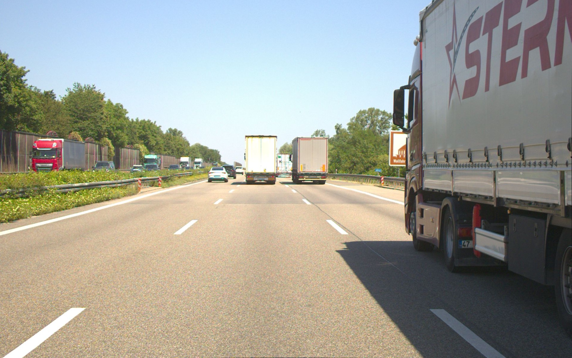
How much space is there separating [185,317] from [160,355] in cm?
203

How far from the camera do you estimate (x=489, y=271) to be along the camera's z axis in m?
12.8

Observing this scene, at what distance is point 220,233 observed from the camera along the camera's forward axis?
22.7 metres

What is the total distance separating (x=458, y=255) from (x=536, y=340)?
6.19 metres

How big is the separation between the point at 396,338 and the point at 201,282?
4759 millimetres

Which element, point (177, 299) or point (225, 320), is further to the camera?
point (177, 299)

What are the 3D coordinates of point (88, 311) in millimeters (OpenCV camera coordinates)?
(-2043, 1402, 10638)

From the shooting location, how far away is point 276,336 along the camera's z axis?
9.27m

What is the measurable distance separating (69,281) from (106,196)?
29.5 m

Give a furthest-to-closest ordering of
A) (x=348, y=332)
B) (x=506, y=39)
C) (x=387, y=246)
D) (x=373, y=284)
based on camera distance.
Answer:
(x=387, y=246) → (x=373, y=284) → (x=506, y=39) → (x=348, y=332)

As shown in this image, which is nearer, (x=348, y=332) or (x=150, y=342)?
(x=150, y=342)

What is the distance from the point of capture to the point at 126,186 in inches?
2017

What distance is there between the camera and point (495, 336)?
30.3 feet

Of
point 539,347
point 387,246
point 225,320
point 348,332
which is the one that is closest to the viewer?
point 539,347

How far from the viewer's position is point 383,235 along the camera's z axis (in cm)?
2210

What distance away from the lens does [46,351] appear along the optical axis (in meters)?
8.28

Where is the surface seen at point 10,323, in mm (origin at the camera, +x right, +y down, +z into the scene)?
(-2620, 1406, 9780)

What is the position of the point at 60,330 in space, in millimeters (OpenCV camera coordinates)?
(-2064, 1415, 9395)

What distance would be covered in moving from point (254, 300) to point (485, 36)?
13.8ft

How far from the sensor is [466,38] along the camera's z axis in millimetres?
13565

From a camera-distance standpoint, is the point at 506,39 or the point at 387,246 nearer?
the point at 506,39

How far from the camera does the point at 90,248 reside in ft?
60.8

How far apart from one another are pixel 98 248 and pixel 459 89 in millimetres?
7760
